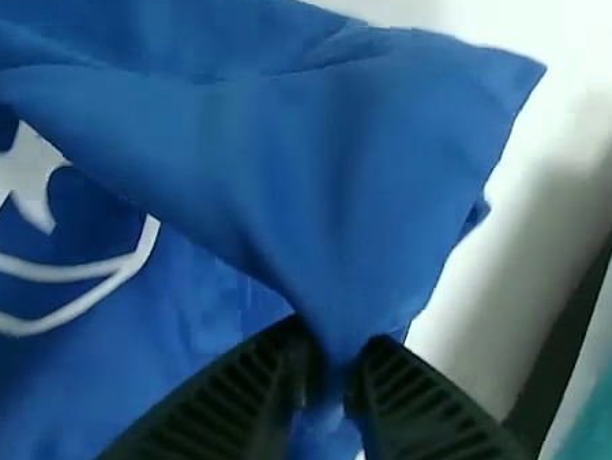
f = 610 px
Q: Say how far the spot at (221,44) is from the spot at (470,414). Measure in inches.
A: Roughly 5.1 inches
Q: Say how far the spot at (450,310) is from the spot at (559,183). Measure in inches.
A: Roughly 2.3 inches
Q: Say how far the spot at (211,291) is from the spot at (532,310). Measure in inches.
A: Roughly 4.5 inches
